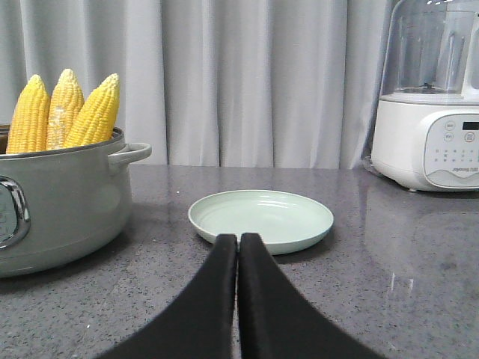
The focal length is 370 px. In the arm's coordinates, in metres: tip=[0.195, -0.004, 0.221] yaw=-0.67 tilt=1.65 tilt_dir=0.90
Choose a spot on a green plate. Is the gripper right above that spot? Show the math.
Green plate: pixel (262, 213)
Going straight down, the gripper lands: below the picture
Error right in the picture ≈ 0.039 m
Error up in the picture ≈ 0.410 m
Picture right, in the arm's axes = (cos(yaw), sin(yaw)) = (cos(-0.67), sin(-0.67)) = (0.784, -0.621)
Picture up, in the arm's axes = (-sin(yaw), cos(yaw)) = (0.621, 0.784)
Move = error right × picture right + error up × picture up = 0.039 × (0.784, -0.621) + 0.410 × (0.621, 0.784) = (0.285, 0.297) m
New position = tip + move = (0.195, -0.004) + (0.285, 0.297) = (0.480, 0.293) m
Length of the move = √(0.285² + 0.297²) = 0.412 m
Lined up (within 0.02 m)? 0.412 ≥ 0.02, so no
